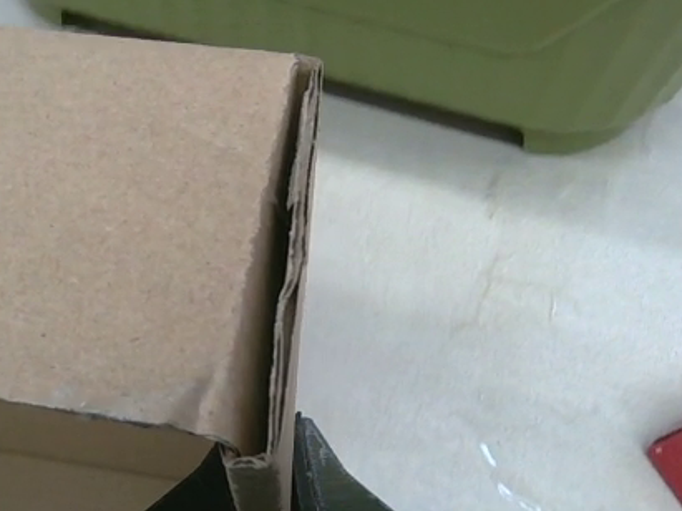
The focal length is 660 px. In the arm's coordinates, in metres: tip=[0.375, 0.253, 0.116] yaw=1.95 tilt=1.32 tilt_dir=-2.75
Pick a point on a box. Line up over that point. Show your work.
Box: at (19, 209)
Spot straight below the gripper: (274, 430)
Error right in the picture ≈ -0.025 m
Error up in the picture ≈ 0.001 m
Picture right, in the arm's axes = (cos(yaw), sin(yaw)) = (cos(1.95), sin(1.95)) = (-0.370, 0.929)
Picture up, in the arm's axes = (-sin(yaw), cos(yaw)) = (-0.929, -0.370)
Move = error right · picture right + error up · picture up = -0.025 · (-0.370, 0.929) + 0.001 · (-0.929, -0.370) = (0.008, -0.024) m
Target = tip + move = (0.375, 0.253) + (0.008, -0.024) = (0.383, 0.229) m
Distance to move = √(0.008² + (-0.024)²) = 0.025 m
Lined up already (within 0.02 m)? 0.025 ≥ 0.02, so no
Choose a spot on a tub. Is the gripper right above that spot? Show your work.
Tub: at (400, 27)
Spot straight below the gripper: (274, 430)
Error right in the picture ≈ 0.045 m
Error up in the picture ≈ 0.168 m
Picture right, in the arm's axes = (cos(yaw), sin(yaw)) = (cos(1.95), sin(1.95)) = (-0.370, 0.929)
Picture up, in the arm's axes = (-sin(yaw), cos(yaw)) = (-0.929, -0.370)
Move = error right · picture right + error up · picture up = 0.045 · (-0.370, 0.929) + 0.168 · (-0.929, -0.370) = (-0.173, -0.020) m
Target = tip + move = (0.375, 0.253) + (-0.173, -0.020) = (0.202, 0.233) m
Distance to move = √((-0.173)² + (-0.020)²) = 0.174 m
Lined up (within 0.02 m)? 0.174 ≥ 0.02, so no
